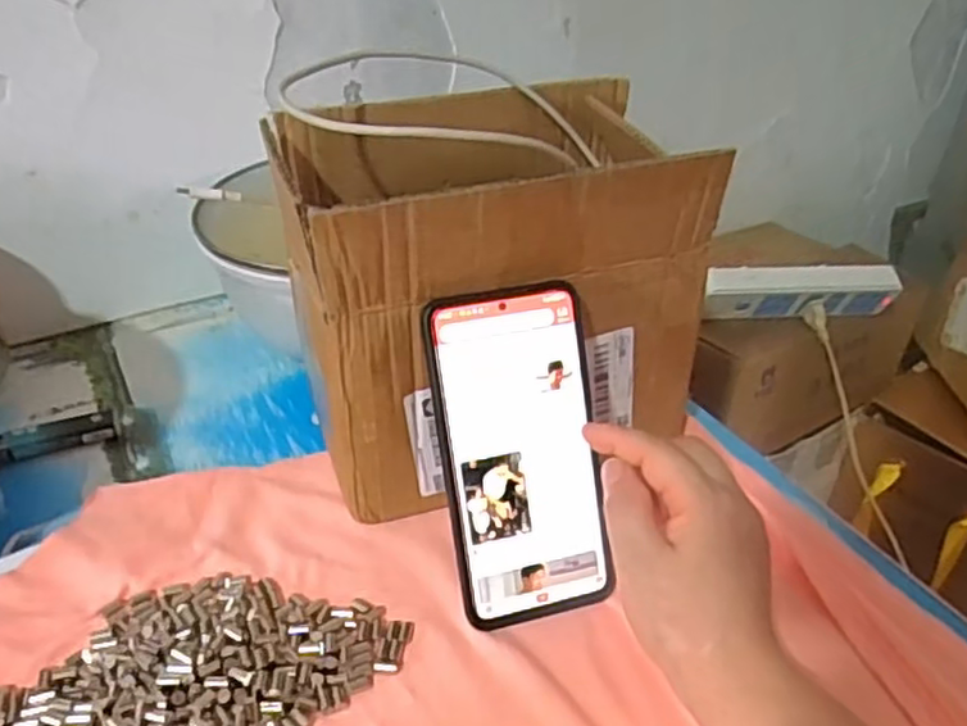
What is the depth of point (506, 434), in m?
0.396
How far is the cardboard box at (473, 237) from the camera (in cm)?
46.3
